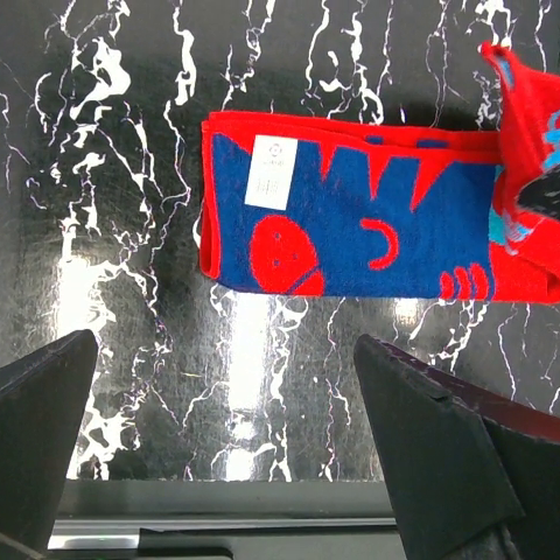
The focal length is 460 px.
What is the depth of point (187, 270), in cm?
33.1
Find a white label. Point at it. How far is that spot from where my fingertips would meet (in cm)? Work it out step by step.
Where the fingertips would meet: pixel (225, 343), depth ≈ 14.9 cm
White label: pixel (274, 152), depth ≈ 32.2 cm
Ahead = object depth − fingertip depth = 32.2 − 14.9 = 17.3 cm
Right of the fingertips ≈ 3.3 cm
Down from the fingertips ≈ -11.3 cm
Total distance = √(ahead² + right² + down²) = √(17.3² + 3.3² + (-11.3)²) = 20.9 cm
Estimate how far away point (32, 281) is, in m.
0.315
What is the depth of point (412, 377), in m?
0.105
